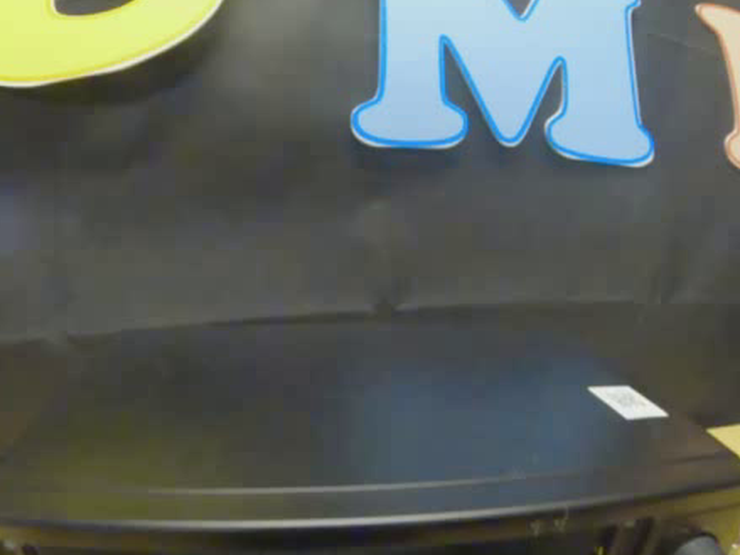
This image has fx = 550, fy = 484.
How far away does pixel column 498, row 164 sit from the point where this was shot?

0.511 meters.

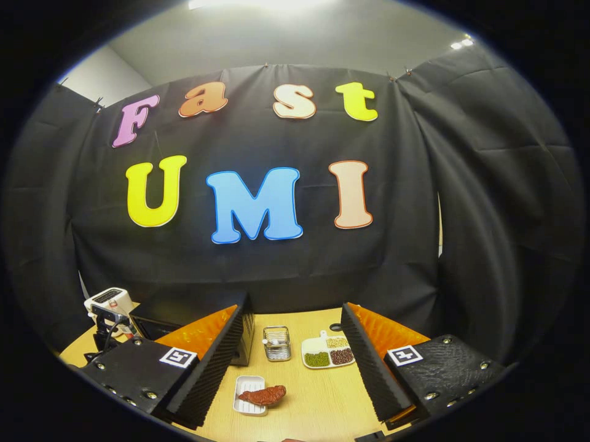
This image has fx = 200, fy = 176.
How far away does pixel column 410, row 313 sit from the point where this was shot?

0.677 meters.

